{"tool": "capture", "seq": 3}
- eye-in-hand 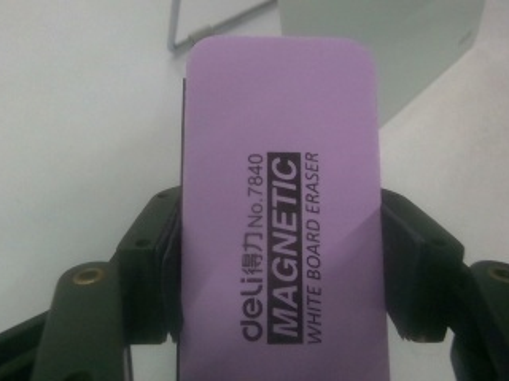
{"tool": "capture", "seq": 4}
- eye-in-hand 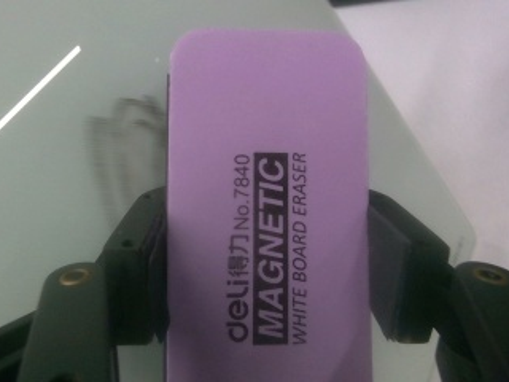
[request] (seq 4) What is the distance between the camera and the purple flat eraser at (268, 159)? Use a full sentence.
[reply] The depth of the purple flat eraser at (268, 159) is 8.4 centimeters.
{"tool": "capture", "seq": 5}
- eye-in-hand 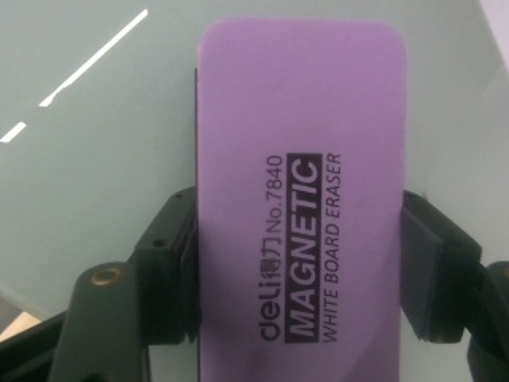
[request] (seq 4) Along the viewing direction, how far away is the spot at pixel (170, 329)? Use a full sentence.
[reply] The z-distance from the camera to the spot at pixel (170, 329) is 8.0 centimeters.
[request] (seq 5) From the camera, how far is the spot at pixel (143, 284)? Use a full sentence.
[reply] The camera sees the spot at pixel (143, 284) at a depth of 7.2 centimeters.
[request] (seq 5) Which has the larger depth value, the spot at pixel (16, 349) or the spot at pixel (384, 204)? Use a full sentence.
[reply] For the spot at pixel (16, 349) versus the spot at pixel (384, 204), the deeper object is the spot at pixel (384, 204).
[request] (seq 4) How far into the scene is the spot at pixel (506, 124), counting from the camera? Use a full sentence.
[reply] The spot at pixel (506, 124) appears at a camera distance of 26.8 centimeters.
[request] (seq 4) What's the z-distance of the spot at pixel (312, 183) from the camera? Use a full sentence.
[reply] The distance from the camera to the spot at pixel (312, 183) comes out to 8.5 centimeters.
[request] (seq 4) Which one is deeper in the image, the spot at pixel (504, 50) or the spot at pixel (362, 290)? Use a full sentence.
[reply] Of the spot at pixel (362, 290) and the spot at pixel (504, 50), the one farther from the camera is the spot at pixel (504, 50).
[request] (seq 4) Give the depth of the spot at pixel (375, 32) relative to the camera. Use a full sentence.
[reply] The camera is separated from the spot at pixel (375, 32) by 40.0 centimeters.
